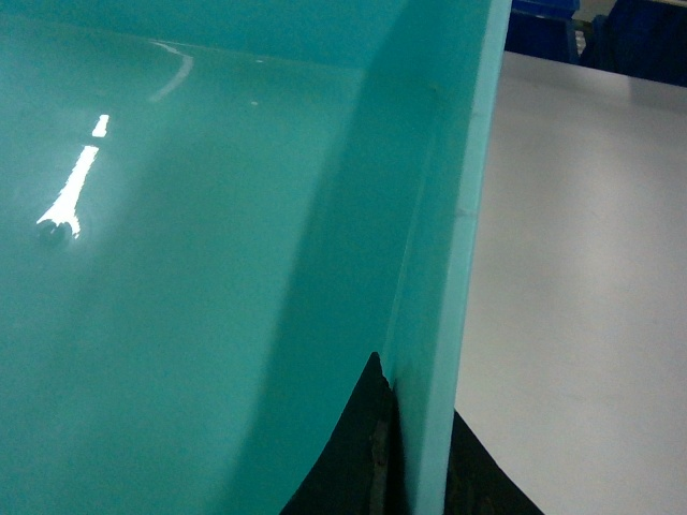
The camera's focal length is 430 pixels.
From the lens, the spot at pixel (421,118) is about 0.181 m away.
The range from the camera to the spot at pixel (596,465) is 0.239 m.
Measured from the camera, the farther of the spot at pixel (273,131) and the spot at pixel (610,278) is the spot at pixel (610,278).
